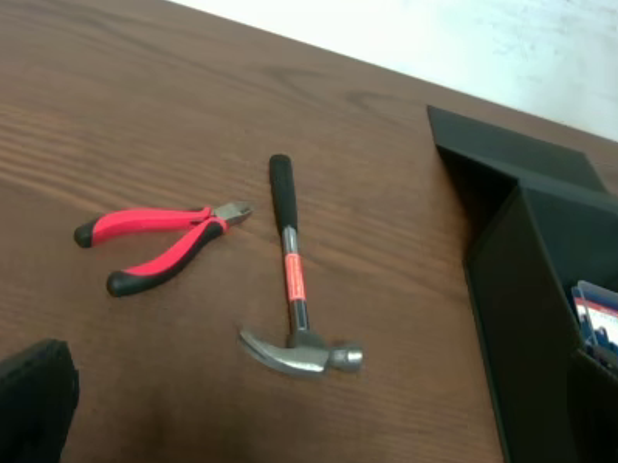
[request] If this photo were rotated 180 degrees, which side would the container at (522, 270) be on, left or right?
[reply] left
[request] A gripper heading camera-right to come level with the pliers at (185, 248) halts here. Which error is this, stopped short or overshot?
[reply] overshot
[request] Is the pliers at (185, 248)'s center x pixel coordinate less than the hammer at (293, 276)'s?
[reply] yes
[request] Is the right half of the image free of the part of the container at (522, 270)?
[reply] no
